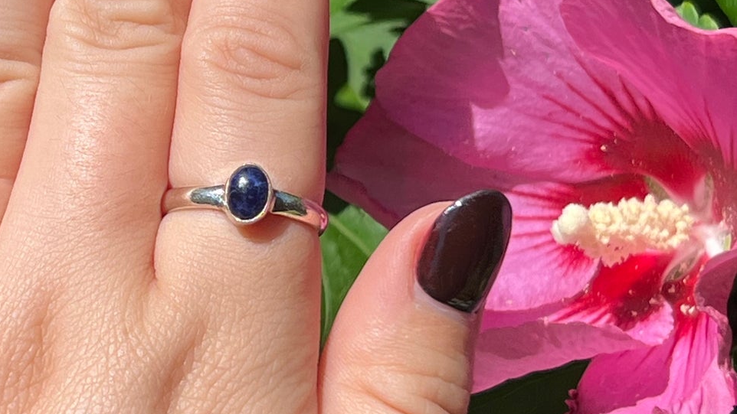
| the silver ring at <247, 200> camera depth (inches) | 9.3 |
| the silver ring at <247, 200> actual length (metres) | 0.019 |
